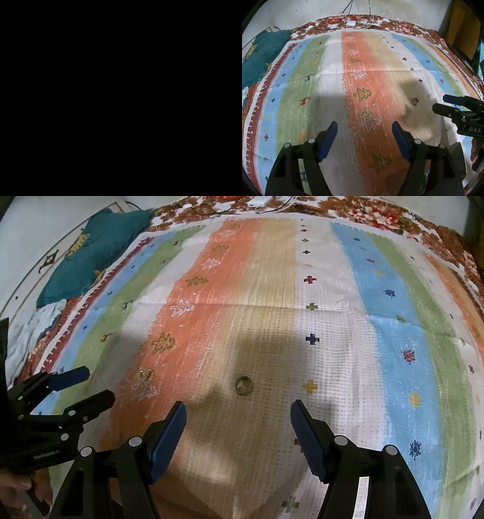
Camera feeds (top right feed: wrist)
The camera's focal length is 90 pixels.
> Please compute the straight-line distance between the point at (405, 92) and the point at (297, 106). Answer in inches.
11
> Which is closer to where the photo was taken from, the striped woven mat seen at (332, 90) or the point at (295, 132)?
point at (295, 132)
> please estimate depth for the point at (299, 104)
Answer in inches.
7
